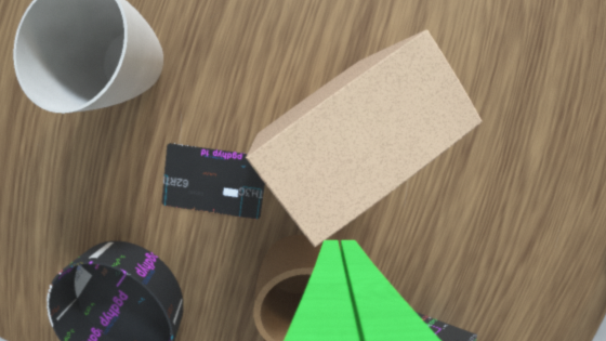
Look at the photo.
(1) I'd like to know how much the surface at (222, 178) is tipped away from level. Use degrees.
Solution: about 0°
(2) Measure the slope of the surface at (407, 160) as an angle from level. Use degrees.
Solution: about 0°
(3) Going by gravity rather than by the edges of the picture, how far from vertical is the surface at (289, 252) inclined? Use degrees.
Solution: about 2°
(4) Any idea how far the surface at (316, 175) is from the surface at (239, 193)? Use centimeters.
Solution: about 15.7 cm
